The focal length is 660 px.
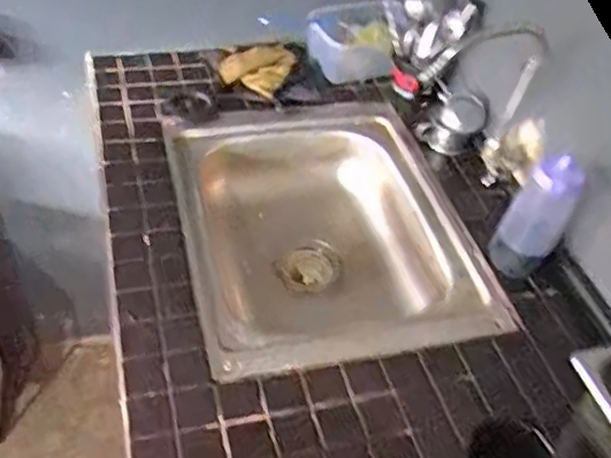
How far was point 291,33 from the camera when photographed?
4.169ft

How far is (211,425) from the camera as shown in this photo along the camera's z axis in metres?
0.720

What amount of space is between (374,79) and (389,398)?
676 mm

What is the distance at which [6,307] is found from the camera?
5.417 ft

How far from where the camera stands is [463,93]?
3.572 ft

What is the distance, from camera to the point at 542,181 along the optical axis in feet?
2.764

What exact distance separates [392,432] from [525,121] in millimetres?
537

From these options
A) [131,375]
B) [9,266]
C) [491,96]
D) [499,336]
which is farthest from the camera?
[9,266]

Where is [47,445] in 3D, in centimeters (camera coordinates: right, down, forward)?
(-62.6, 52.6, 158.0)

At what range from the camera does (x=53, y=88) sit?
1.273m

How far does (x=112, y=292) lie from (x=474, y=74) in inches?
26.02

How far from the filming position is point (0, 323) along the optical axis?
5.469ft

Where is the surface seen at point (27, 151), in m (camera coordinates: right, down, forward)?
(-0.592, -0.165, 1.381)

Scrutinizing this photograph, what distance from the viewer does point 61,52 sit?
3.924ft

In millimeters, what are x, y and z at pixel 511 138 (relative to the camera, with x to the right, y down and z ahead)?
(316, -139, 1028)

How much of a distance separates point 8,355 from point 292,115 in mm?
975

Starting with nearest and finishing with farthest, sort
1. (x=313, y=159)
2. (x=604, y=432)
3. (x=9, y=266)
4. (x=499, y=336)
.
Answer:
(x=604, y=432)
(x=499, y=336)
(x=313, y=159)
(x=9, y=266)

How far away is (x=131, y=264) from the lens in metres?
0.862

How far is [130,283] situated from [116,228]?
0.339 ft

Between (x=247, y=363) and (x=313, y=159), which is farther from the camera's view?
(x=313, y=159)

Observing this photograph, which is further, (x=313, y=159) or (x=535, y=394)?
(x=313, y=159)

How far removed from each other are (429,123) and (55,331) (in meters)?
1.187

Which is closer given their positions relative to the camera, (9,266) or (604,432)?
(604,432)
